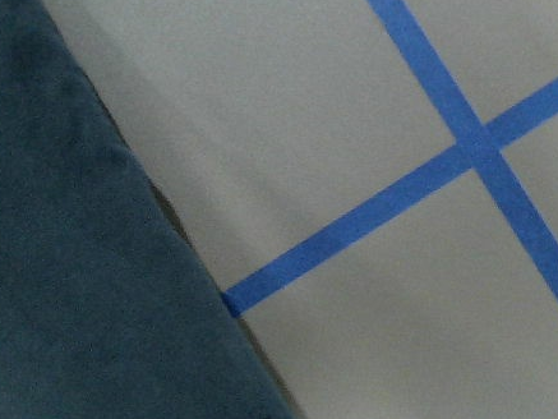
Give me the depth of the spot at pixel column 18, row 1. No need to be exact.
The range from the camera to the spot at pixel column 18, row 1 is 22cm.
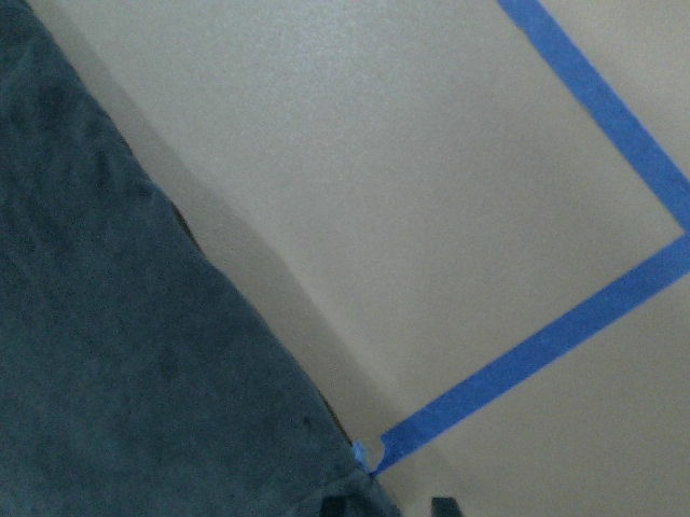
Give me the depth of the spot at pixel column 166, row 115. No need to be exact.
The range from the camera to the spot at pixel column 166, row 115 is 19cm.
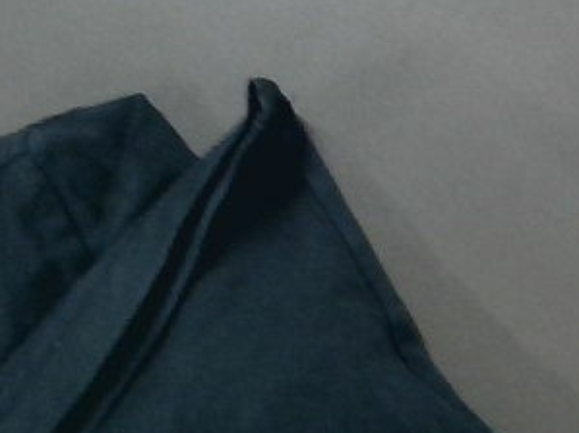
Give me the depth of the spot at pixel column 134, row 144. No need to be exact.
The range from the camera to the spot at pixel column 134, row 144 is 27cm.
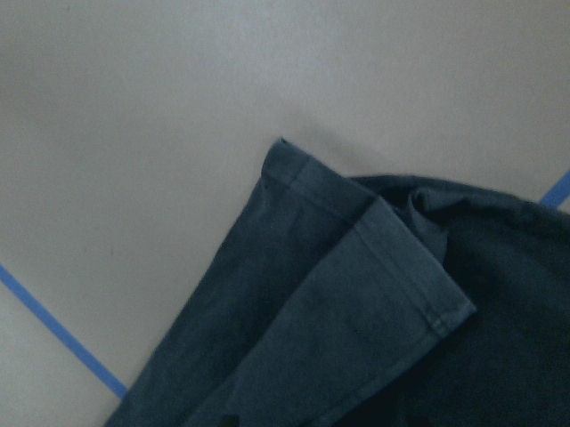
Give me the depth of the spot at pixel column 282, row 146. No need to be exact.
The range from the camera to the spot at pixel column 282, row 146 is 24cm.
